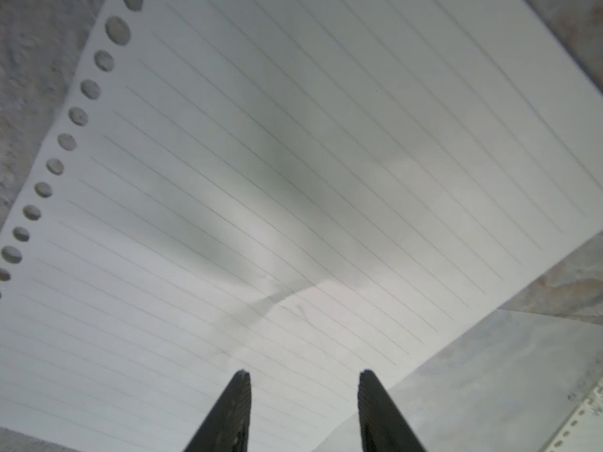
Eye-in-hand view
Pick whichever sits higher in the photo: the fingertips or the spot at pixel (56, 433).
the fingertips
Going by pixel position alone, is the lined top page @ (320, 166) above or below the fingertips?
above
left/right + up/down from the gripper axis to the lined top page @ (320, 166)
0.6cm to the right / 6.0cm up
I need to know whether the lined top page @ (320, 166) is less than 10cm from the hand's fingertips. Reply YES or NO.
YES
